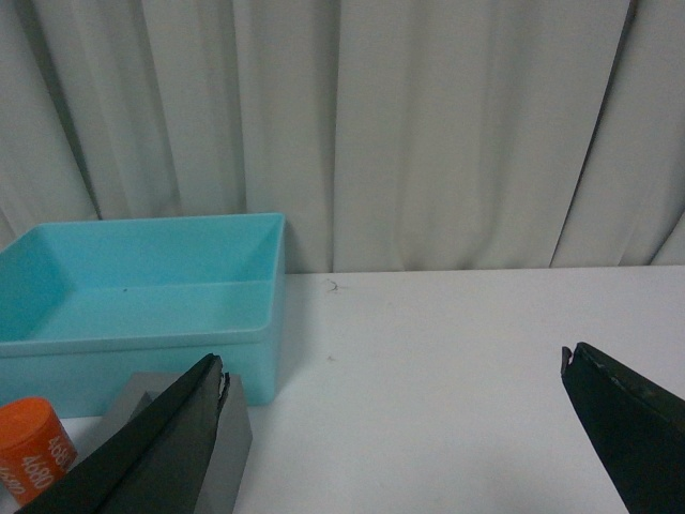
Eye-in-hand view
Q: Reading this image like a line of Arabic text, which would you reach first, the orange cylinder @ 32,455 or the square-recess cube @ 225,451?
A: the square-recess cube
Q: Would cropping away the left half of this picture keep the orange cylinder @ 32,455 in view?
A: no
Q: Shifting the gripper to the camera's left: is that moving closer to the square-recess cube @ 225,451?
A: yes
